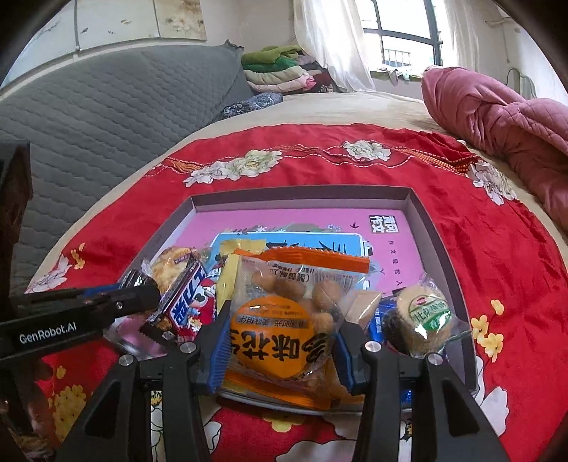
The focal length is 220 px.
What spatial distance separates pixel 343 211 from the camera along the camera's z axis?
249mm

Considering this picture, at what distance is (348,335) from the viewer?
85 millimetres

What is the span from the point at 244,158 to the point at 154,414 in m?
0.45

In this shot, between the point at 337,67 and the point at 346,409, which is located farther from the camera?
the point at 337,67

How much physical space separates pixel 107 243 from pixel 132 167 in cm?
52.1

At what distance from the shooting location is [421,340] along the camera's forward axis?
87 mm

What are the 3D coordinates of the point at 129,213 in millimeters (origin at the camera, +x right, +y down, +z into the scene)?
(-295, -69, 346)

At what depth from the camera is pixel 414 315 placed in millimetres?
95

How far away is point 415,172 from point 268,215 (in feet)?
0.81

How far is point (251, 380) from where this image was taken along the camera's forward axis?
0.10m

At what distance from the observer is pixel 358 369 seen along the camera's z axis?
0.220 feet

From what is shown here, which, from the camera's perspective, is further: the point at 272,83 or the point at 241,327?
the point at 272,83

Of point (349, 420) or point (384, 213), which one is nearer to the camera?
point (349, 420)

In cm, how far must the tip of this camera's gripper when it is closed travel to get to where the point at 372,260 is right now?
10.7

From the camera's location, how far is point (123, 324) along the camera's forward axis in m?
0.16

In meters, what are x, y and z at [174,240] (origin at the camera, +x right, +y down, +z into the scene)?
(-0.140, -0.011, 0.262)

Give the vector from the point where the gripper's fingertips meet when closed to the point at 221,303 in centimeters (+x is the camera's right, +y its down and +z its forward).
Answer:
(-4.1, 0.0, 0.9)

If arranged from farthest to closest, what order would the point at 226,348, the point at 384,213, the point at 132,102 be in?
1. the point at 132,102
2. the point at 384,213
3. the point at 226,348

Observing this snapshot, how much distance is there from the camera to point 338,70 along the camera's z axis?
1.74 metres

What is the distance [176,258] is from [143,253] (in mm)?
65

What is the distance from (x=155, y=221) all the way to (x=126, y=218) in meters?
0.11

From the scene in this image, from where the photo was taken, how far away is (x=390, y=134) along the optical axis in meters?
0.40

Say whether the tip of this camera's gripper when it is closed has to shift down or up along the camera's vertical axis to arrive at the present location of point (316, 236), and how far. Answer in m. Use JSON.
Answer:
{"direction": "up", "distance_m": 0.049}

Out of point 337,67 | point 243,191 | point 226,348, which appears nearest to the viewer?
point 226,348

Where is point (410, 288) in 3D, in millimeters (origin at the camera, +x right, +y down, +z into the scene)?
(76, 24, 111)

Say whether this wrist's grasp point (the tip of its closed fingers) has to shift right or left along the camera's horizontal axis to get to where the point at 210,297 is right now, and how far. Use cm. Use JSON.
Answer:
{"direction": "left", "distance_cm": 5.4}

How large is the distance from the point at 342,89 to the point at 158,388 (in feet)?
8.76
